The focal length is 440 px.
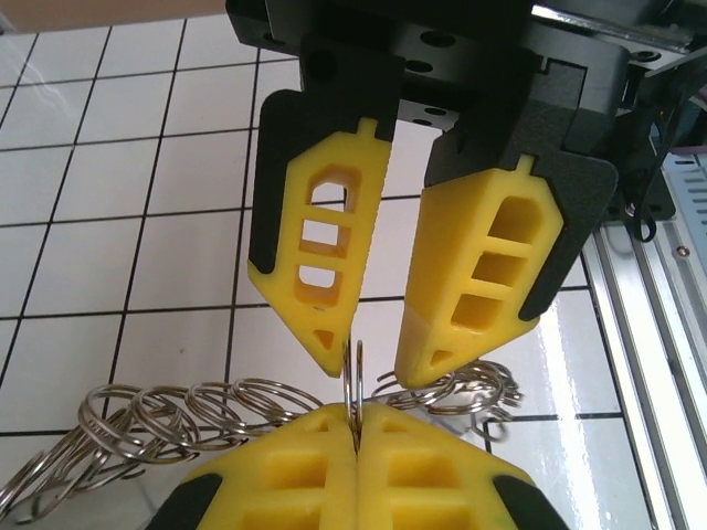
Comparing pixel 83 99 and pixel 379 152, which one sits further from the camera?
pixel 83 99

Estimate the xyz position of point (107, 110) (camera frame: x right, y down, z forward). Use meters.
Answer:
(-0.278, -0.179, 0.495)

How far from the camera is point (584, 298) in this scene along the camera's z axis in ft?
1.16

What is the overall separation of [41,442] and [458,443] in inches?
15.61

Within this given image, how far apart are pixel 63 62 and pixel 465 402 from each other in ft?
1.99

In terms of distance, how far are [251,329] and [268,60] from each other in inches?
12.70

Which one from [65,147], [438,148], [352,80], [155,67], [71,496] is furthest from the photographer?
[155,67]

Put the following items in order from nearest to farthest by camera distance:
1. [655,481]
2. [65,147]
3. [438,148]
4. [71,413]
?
[438,148] < [655,481] < [71,413] < [65,147]

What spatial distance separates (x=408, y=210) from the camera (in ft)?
1.32

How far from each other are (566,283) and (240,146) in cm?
33.8

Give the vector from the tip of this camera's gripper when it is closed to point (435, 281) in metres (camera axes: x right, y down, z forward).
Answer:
(0.020, -0.031, 0.016)

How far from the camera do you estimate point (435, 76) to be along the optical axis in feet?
0.33

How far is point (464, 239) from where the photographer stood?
97 mm

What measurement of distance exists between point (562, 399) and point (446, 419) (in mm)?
87

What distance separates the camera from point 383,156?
0.09 meters

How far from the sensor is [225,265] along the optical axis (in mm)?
397

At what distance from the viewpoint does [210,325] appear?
0.37 m

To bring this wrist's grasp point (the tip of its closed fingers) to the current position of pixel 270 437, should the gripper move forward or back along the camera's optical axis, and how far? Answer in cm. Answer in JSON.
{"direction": "back", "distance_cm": 1.8}

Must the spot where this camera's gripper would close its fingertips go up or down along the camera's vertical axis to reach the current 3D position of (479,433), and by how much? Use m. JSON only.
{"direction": "down", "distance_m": 0.087}

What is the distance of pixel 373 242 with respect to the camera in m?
0.39

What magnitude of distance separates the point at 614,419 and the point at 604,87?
30.5 centimetres

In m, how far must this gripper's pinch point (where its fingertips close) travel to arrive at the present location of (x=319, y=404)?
0.25

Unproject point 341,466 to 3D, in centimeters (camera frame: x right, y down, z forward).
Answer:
(-0.1, 3.0, 6.6)

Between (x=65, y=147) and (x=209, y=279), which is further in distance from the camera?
(x=65, y=147)

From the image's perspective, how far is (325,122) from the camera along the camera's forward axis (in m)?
0.09

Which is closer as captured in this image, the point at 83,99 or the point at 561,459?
the point at 561,459

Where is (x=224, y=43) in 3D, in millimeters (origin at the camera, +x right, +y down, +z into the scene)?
(-153, -271, 524)
